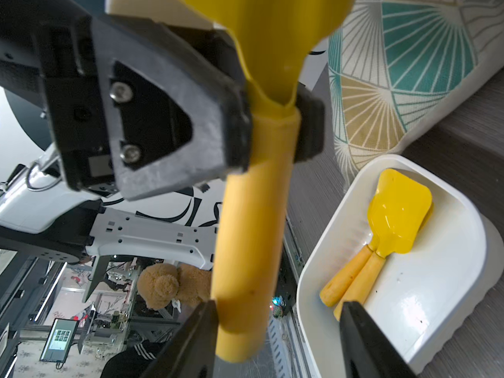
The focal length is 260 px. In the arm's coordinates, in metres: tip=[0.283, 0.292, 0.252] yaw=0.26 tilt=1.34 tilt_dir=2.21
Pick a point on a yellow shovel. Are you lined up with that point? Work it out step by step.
Yellow shovel: pixel (399, 209)
Going straight down, the gripper lands at: (288, 312)
Error right in the image ≈ -0.071 m, after correcting for the viewing angle (in raw pixels, the point is right of the landing spot)
Error up in the image ≈ 0.132 m
Image right, in the arm's axes = (cos(yaw), sin(yaw)) = (cos(0.26), sin(0.26)) = (0.966, 0.257)
Image up, in the arm's axes = (-sin(yaw), cos(yaw)) = (-0.257, 0.966)
Move = error right × image right + error up × image up = -0.071 × (0.966, 0.257) + 0.132 × (-0.257, 0.966) = (-0.103, 0.109) m
New position = tip + move = (0.283, 0.292) + (-0.103, 0.109) = (0.180, 0.401) m
Distance to move = √((-0.103)² + 0.109²) = 0.150 m
Lined up (within 0.02 m)? 0.150 ≥ 0.02, so no
